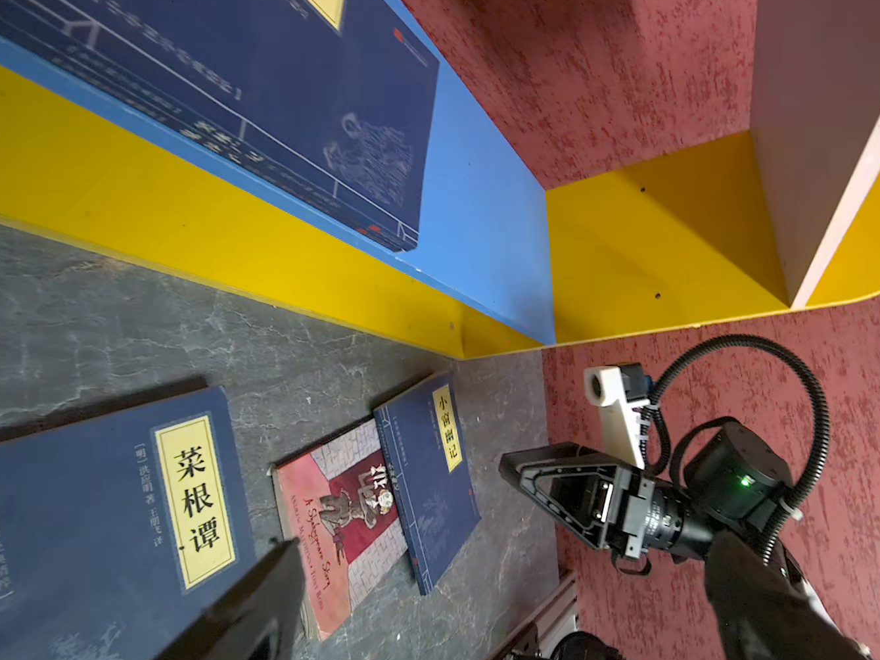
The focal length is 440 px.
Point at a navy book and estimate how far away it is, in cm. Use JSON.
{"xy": [416, 419], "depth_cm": 48.2}
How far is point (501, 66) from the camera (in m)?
0.66
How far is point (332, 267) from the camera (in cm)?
41.4
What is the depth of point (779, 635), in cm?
7.1
